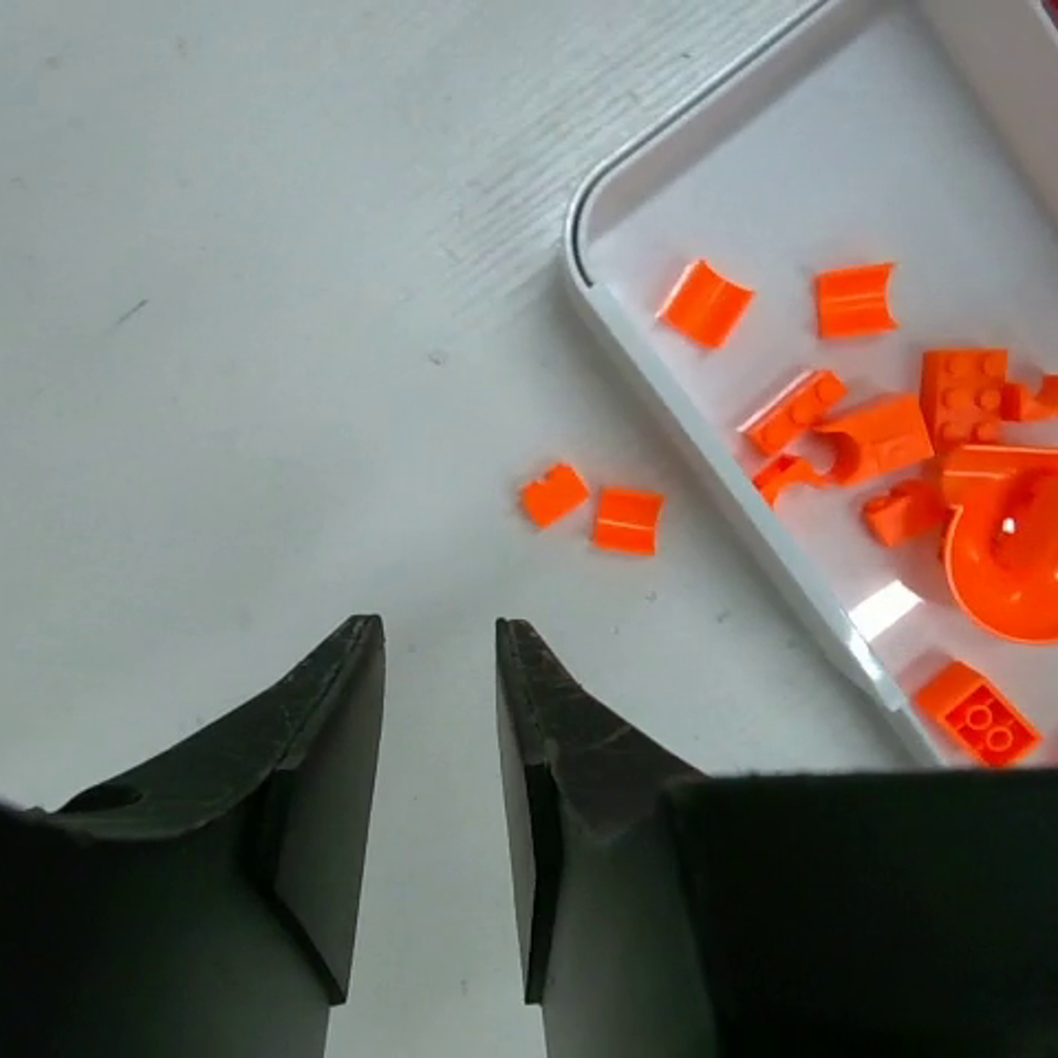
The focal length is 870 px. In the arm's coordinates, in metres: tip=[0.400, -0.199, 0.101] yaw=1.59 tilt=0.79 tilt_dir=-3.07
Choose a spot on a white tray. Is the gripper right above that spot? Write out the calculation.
White tray: at (937, 137)
Spot straight below the gripper: (465, 569)
Offset right in the image: about 0.116 m
Offset up in the image: about 0.105 m
Image right, in the arm's axes = (cos(yaw), sin(yaw)) = (cos(1.59), sin(1.59)) = (-0.019, 1.000)
Image up, in the arm's axes = (-sin(yaw), cos(yaw)) = (-1.000, -0.019)
Move = offset right * image right + offset up * image up = 0.116 * (-0.019, 1.000) + 0.105 * (-1.000, -0.019) = (-0.107, 0.114) m
Goal = tip + move = (0.400, -0.199) + (-0.107, 0.114) = (0.293, -0.085) m
Length of the move = sqrt((-0.107)^2 + 0.114^2) = 0.156 m
Lined up (within 0.02 m)? 0.156 >= 0.02, so no
